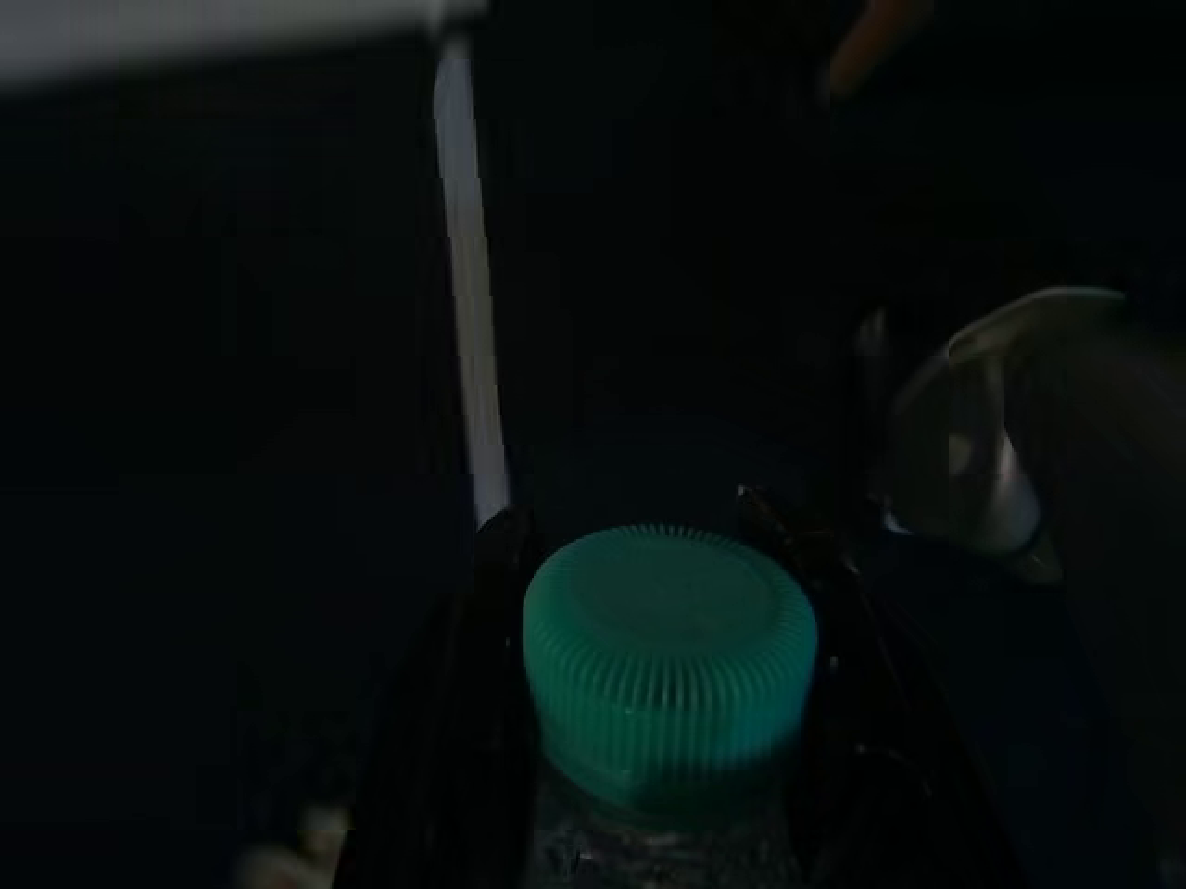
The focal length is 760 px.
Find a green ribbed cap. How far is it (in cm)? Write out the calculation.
Location: (669, 638)
Endpoints: (655, 820), (678, 528)
Span in the image = √((678 − 655)² + (820 − 528)²) = 293 px
Real span ≈ 2.8 cm
Distance from the camera = focal length × real span ÷ span in the image = 760 × 2.8 ÷ 293 = 7.3 cm
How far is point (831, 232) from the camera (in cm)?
55.3
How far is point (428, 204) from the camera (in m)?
0.614
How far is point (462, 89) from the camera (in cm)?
59.2
